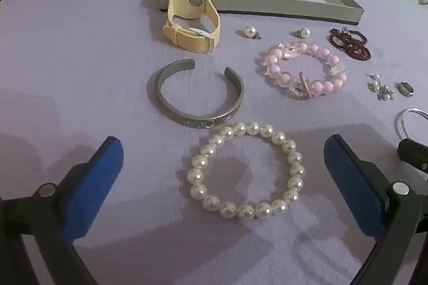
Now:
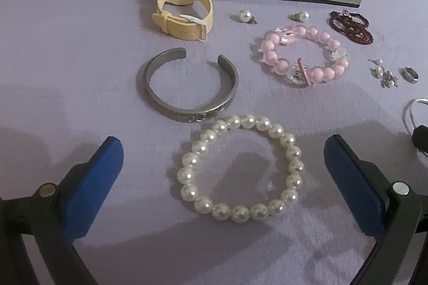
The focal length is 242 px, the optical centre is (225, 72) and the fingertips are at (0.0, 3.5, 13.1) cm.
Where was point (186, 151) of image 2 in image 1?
[195, 154]
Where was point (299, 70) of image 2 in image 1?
[301, 82]
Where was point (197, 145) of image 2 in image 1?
[205, 149]
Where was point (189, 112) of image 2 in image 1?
[199, 118]
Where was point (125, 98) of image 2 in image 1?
[137, 105]
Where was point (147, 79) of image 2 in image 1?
[158, 88]
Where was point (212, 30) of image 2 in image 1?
[219, 43]
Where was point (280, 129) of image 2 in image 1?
[282, 136]
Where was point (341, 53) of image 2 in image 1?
[340, 68]
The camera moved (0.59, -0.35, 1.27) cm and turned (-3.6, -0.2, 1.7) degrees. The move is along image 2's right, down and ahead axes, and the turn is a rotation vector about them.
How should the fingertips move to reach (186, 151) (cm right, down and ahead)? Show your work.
Same point in image 1: (195, 154)
Lens distortion: small
Corrected for the turn = (195, 154) rotated by (3.6, 0.2, -1.7) degrees = (199, 138)
Disparity in x = 199 − 186 = 13 px
Pixels from centre = 199 − 225 = -26 px
Depth = (focal length × move right − pixels from centre × move ahead) / disparity = (242 × 0.59 − (-26) × 1.27) / 13 = (142.78 − (-33.02)) / 13 = 175.8 / 13 = 13.5 cm
Right of the camera ≈ -2.3 cm
Down from the camera ≈ 4.6 cm
From the fingertips = (right, down, depth) − fingertips = (-2.3, 4.6, 13.5) − (0.0, 3.5, 13.1) = (-2.3, 1.1, 0.4) cm
Is that point where the fingertips would close? maybe
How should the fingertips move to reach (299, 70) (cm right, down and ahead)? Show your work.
Same point in image 1: (301, 82)
Lens distortion: small
Corrected for the turn = (301, 82) rotated by (3.6, 0.2, -1.7) degrees = (302, 65)
Disparity in y = 65 − 70 = -5 px, too small to triangulate
Depth ≈ 18.3 cm
Right of the camera ≈ 5.8 cm
Down from the camera ≈ -0.1 cm
From the fingertips = (right, down, depth) − fingertips = (5.8, -0.1, 18.3) − (0.0, 3.5, 13.1) = (5.8, -3.6, 5.2) cm
Is that point where the fingertips would close? no
